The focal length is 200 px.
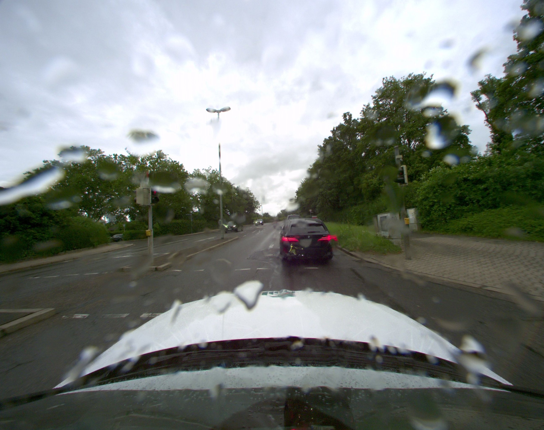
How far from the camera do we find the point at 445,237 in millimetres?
9199

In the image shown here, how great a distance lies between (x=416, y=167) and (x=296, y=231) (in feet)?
48.9

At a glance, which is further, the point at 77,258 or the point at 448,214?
the point at 77,258

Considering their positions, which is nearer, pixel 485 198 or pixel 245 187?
pixel 485 198

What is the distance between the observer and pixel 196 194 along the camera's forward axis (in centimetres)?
4395

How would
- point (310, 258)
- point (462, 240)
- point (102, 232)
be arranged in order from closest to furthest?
point (310, 258) → point (462, 240) → point (102, 232)

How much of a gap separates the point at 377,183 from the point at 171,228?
3079 centimetres

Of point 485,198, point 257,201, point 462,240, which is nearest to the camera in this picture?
point 462,240

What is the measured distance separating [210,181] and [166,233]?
15.9 metres

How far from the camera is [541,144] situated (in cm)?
1227

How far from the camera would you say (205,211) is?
41064 mm

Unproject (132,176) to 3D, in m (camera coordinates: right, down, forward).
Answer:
(-20.96, -5.44, 29.86)

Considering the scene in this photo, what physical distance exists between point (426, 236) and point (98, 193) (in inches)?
1927

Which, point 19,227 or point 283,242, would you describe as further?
point 19,227

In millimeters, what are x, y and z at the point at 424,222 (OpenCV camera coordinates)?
(8761, 485, 12021)

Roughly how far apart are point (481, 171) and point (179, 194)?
3478 cm

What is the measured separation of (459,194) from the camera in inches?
416

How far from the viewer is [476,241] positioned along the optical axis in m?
7.88

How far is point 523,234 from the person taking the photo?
7.78 meters

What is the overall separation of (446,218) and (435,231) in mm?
889

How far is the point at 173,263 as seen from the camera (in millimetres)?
7292

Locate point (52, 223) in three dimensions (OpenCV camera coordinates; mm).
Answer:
(-13891, 585, 12646)

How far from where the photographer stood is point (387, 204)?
1560cm
